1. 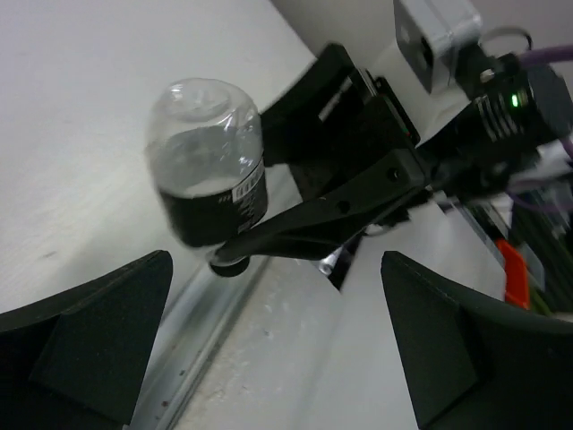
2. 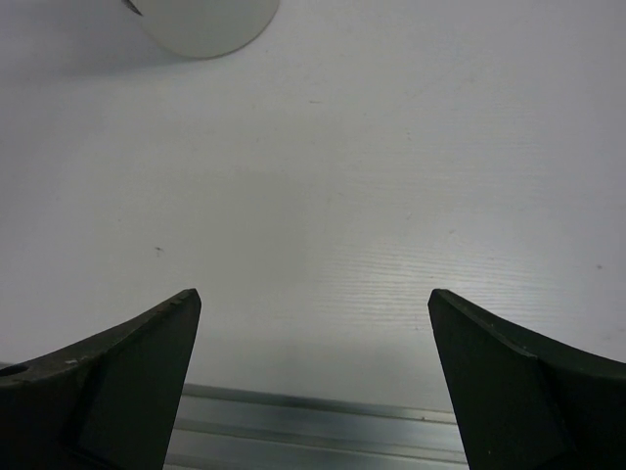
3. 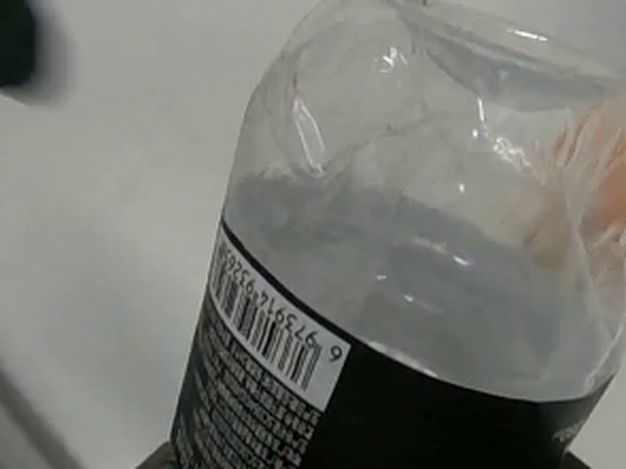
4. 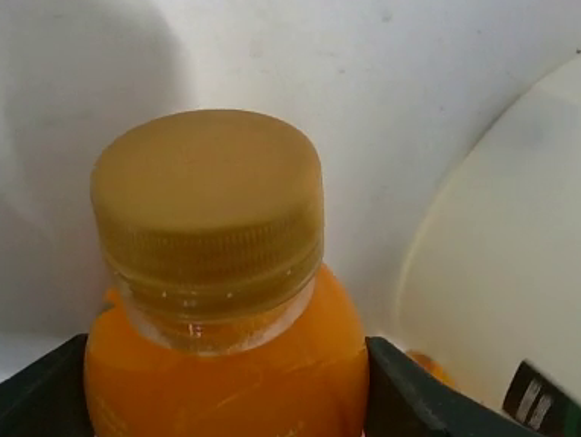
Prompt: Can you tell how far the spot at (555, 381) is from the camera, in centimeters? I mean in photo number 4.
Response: The depth is 18.6 centimetres.

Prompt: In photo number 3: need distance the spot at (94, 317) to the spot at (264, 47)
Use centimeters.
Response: I get 20.9 centimetres.

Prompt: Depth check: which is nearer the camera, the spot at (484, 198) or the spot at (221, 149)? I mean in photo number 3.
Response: Looks like the spot at (484, 198).

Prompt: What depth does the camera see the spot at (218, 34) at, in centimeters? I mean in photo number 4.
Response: The depth is 13.5 centimetres.

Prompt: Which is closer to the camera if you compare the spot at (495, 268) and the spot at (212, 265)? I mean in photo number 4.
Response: It's the spot at (212, 265).

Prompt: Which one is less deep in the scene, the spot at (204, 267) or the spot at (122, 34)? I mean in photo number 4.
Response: The spot at (204, 267) is closer.

